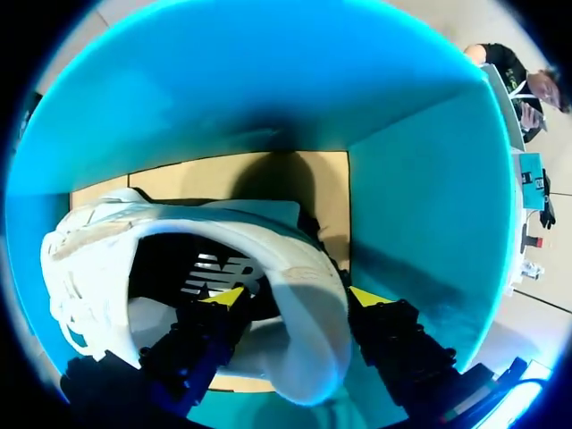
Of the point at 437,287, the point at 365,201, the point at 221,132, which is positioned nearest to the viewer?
the point at 437,287

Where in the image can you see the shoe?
[308,299]

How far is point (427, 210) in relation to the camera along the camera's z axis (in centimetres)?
7.6

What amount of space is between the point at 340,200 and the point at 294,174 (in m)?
0.046

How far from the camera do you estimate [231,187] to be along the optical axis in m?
0.144

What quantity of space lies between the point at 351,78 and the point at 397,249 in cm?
9.5

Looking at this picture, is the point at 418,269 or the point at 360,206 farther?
the point at 360,206

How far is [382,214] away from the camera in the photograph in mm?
117

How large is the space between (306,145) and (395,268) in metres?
0.108

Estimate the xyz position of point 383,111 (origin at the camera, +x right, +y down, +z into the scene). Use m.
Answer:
(0.042, -0.054, 0.075)

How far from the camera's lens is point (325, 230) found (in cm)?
16.1

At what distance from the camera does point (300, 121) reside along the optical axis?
3.62 inches

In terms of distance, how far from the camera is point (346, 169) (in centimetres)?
15.9

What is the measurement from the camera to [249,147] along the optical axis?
0.129 meters

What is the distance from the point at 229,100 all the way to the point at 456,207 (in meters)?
0.103

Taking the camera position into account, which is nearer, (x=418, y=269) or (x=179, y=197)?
(x=418, y=269)

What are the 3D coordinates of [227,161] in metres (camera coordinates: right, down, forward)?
(-0.058, -0.048, 0.141)

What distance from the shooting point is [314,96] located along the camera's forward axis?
0.215ft
